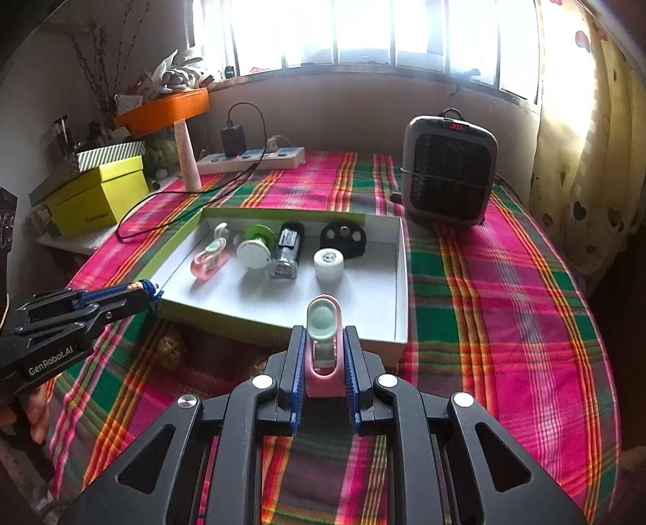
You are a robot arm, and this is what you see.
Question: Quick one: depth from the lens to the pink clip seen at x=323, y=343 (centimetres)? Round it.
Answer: The pink clip seen at x=323, y=343 sits about 11 cm away.

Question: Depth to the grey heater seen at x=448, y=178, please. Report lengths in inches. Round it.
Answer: Approximately 10 in.

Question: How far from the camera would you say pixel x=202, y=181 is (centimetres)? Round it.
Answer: About 46 cm.

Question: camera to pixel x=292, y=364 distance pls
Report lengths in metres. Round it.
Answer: Roughly 0.09 m.

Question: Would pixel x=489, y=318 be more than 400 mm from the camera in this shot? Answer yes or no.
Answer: no

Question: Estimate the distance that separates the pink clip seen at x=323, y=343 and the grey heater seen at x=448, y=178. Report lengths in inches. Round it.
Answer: 10 in or so.

